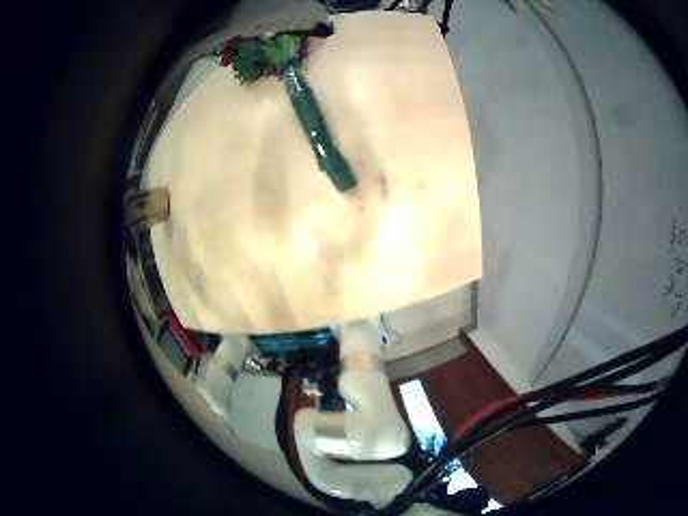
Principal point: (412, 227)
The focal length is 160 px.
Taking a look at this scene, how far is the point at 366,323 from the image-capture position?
14.49 inches

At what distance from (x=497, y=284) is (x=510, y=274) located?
7.04 inches

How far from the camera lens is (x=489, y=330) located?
1176 millimetres

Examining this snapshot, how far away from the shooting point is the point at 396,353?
1379 millimetres

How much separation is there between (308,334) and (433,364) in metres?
1.492

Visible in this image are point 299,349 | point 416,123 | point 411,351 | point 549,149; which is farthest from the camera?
point 411,351

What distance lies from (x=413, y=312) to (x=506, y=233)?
1.013 m

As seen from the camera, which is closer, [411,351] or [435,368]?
[435,368]

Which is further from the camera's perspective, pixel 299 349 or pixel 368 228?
pixel 299 349

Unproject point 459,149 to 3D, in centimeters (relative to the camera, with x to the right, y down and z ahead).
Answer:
(10.0, -17.1, 32.6)

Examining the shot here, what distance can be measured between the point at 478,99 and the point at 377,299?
1.109 m

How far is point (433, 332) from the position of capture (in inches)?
57.45

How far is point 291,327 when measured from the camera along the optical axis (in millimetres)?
286

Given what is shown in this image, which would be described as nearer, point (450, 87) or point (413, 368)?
point (450, 87)

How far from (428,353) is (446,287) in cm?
160.5

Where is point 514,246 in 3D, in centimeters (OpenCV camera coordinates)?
(58.2, 10.8, 82.7)

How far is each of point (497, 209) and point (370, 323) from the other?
0.893 metres

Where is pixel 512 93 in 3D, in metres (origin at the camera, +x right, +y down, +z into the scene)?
(0.470, -0.633, 0.537)

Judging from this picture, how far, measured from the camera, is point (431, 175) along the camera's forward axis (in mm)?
319

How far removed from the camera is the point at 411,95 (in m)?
0.274

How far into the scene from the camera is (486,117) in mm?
752

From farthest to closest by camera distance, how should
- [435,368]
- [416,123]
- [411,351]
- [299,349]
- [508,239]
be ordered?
1. [411,351]
2. [435,368]
3. [508,239]
4. [299,349]
5. [416,123]

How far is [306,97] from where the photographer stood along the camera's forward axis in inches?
7.29
